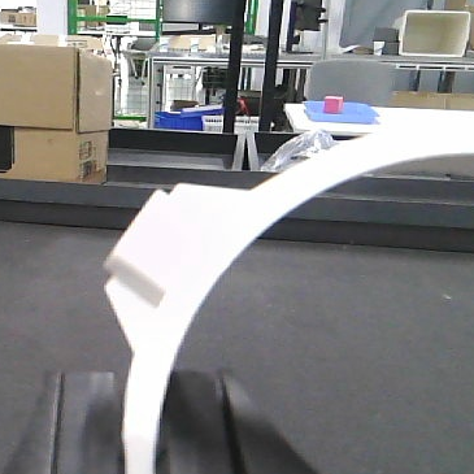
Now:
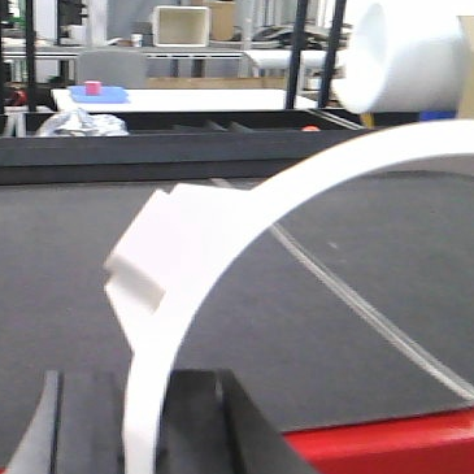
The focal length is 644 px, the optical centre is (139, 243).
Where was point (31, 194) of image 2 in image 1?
[270, 251]
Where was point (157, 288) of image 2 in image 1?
moved
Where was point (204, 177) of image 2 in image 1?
out of view
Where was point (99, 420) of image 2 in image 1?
moved
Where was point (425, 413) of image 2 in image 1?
out of view
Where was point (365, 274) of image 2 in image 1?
out of view
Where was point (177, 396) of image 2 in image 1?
on the gripper
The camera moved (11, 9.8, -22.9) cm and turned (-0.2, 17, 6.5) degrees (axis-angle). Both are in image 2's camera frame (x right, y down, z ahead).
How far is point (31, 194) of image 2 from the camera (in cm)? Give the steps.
Same point in image 1: (270, 251)
Lens distortion: small
Corrected for the turn = (270, 251) rotated by (0.2, -17, -6.5) degrees = (77, 245)
Parallax in y = 245 − 194 = 51 px
Pixels from centre = 245 − 243 = 2 px
Depth = (focal length × move down − pixels from centre × move ahead) ÷ parallax = (644 × 9.8 − 2 × (-22.9)) ÷ 51 = (6311.2 − (-45.8)) ÷ 51 = 6357 ÷ 51 = 124.6 cm
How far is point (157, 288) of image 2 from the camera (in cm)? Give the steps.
Same point in image 1: it moved, so can't triangulate
Estimated depth ≈ 13.2 cm
